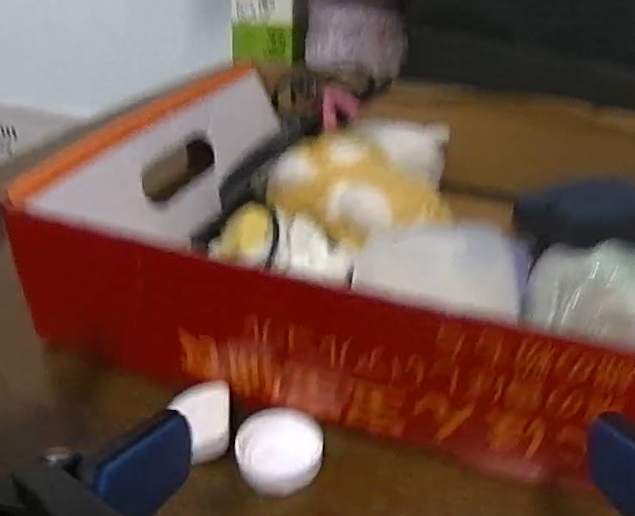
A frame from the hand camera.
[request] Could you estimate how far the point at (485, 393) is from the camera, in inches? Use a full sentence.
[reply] The depth of the point at (485, 393) is 7.2 in.
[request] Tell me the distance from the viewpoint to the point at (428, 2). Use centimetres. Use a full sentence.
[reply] From the viewpoint of this photo, the point at (428, 2) is 55.8 cm away.
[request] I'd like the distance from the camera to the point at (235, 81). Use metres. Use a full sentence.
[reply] The depth of the point at (235, 81) is 0.391 m.
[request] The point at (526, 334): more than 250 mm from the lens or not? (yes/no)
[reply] no
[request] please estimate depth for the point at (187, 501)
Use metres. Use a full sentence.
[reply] From the viewpoint of this photo, the point at (187, 501) is 0.202 m away.
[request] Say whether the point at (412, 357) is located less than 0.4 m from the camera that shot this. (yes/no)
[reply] yes
